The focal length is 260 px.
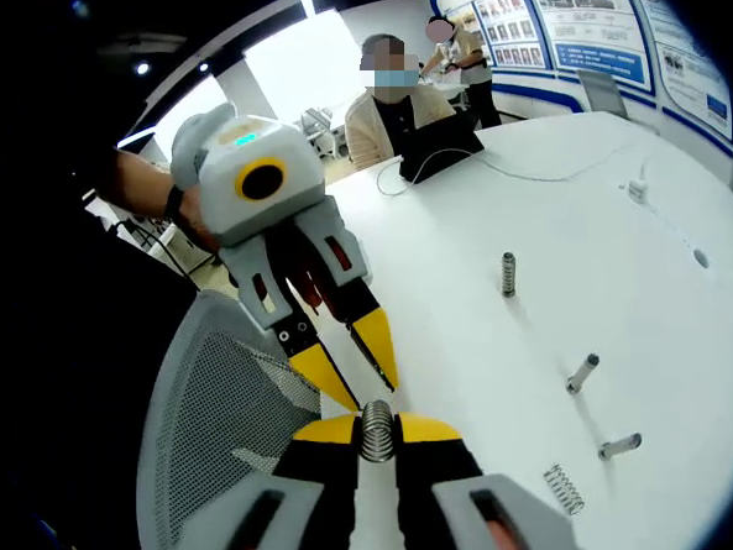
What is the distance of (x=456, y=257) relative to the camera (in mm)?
335

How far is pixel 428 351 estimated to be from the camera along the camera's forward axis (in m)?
0.257

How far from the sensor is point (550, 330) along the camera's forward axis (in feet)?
0.692

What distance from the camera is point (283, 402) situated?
10.94 inches

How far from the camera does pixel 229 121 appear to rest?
11.6 centimetres

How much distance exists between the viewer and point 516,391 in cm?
18.9

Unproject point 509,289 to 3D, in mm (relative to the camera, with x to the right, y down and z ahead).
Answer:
(156, 14, 253)

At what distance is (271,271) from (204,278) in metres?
3.313

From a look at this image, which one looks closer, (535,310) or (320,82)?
(535,310)

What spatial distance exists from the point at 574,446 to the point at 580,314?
0.454ft

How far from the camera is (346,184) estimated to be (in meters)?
0.687

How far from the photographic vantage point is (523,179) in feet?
1.318

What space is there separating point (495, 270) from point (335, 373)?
24.6 centimetres

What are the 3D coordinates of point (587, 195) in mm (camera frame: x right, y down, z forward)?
(370, -144, 307)

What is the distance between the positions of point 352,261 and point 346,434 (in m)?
0.100

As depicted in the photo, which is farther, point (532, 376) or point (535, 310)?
point (535, 310)

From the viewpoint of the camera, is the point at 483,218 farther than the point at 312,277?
Yes
